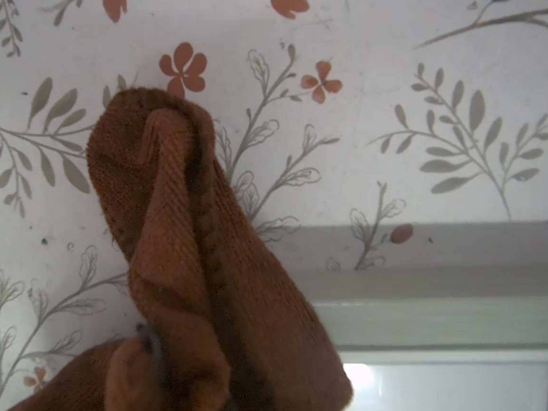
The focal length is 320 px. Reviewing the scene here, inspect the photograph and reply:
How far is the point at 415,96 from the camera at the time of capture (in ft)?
0.380

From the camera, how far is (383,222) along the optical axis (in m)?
0.122

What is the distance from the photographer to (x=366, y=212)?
0.393 ft

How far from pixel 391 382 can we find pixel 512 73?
0.342 ft

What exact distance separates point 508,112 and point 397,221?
0.149 ft

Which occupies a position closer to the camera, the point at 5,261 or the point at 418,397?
the point at 5,261

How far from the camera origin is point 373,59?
0.111 metres

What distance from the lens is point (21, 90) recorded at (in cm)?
8.9

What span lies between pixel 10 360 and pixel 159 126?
104 millimetres

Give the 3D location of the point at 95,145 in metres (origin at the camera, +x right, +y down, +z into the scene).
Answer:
(-0.057, -0.018, 0.091)

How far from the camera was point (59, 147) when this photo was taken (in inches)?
3.74

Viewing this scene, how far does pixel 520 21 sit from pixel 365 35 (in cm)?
4.6

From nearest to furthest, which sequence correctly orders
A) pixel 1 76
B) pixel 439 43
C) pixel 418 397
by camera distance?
1. pixel 1 76
2. pixel 439 43
3. pixel 418 397

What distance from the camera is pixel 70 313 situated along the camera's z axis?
0.106 metres

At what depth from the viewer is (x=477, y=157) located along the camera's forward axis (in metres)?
0.123

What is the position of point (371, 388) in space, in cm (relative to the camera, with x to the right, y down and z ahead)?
(3.3, 6.2, 13.5)

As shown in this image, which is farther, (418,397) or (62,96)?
(418,397)
